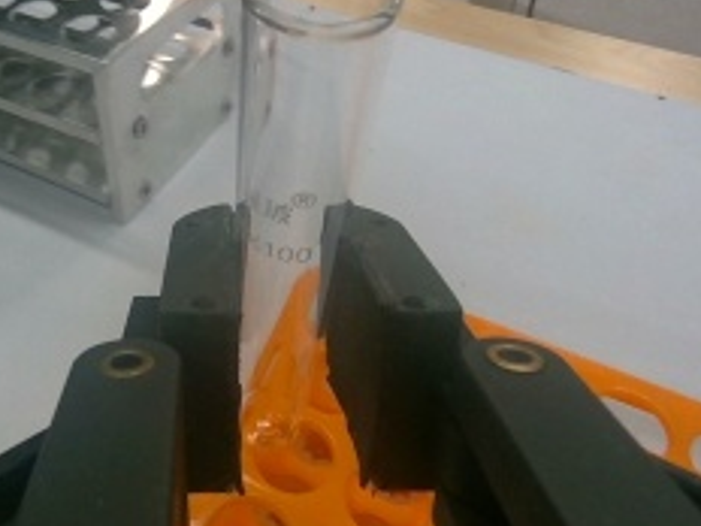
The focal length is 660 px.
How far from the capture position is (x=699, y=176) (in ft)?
1.08

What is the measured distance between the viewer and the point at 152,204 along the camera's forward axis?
10.54 inches

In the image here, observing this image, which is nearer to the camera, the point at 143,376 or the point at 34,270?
the point at 143,376

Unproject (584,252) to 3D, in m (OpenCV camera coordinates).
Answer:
(0.092, -0.004, 0.284)

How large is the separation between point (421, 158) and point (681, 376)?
13.6 centimetres

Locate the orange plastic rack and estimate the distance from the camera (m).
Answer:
[321, 509], 0.140 m

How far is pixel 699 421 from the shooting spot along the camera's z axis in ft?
0.56

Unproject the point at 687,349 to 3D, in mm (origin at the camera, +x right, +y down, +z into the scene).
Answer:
(116, 30, 254)

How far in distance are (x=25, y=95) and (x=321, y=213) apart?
19.8 centimetres

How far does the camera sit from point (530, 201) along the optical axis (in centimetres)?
30.2

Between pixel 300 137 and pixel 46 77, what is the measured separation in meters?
0.19

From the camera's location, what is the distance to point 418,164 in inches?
12.21

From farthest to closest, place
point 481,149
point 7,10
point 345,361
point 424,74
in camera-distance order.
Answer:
point 424,74 > point 481,149 > point 7,10 > point 345,361

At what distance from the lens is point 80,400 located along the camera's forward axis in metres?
0.06

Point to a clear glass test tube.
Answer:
(306, 101)

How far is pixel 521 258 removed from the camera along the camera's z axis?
27.6 centimetres

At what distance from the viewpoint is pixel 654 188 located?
319mm

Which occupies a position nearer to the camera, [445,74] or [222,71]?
[222,71]
